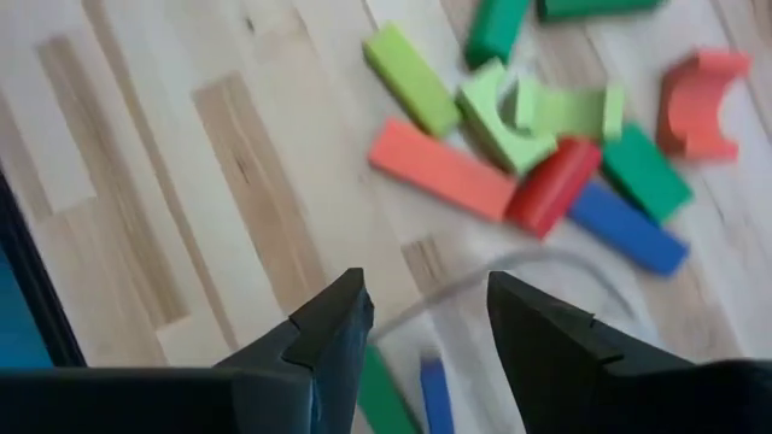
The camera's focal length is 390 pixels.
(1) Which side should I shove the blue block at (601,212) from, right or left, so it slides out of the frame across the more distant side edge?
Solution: right
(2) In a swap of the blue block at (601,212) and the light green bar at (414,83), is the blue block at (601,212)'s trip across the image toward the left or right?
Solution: left
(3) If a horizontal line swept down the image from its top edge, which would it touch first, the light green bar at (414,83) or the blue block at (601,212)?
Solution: the light green bar
